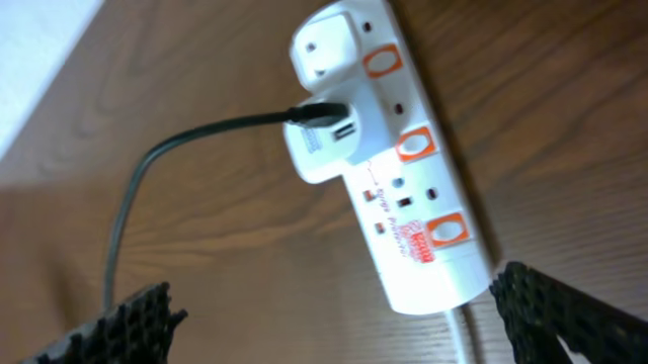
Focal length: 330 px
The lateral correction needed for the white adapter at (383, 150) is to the right.
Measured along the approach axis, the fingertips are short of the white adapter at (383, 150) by 0.10m.
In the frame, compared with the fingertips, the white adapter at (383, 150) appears higher.
